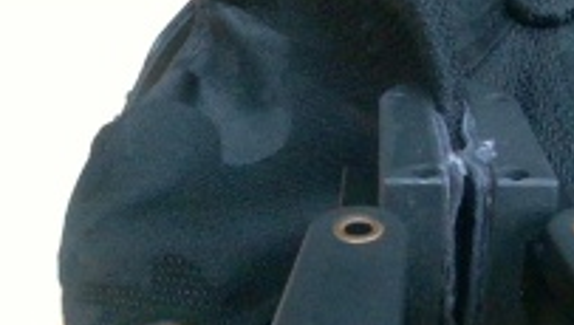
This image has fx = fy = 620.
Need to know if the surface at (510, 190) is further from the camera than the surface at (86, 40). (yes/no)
No
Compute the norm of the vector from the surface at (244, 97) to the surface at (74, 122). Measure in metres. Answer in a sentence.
The distance from the surface at (244, 97) to the surface at (74, 122) is 0.084 m.
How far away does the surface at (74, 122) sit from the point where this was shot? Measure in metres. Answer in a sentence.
Relative to the camera, the surface at (74, 122) sits at a depth of 0.197 m.
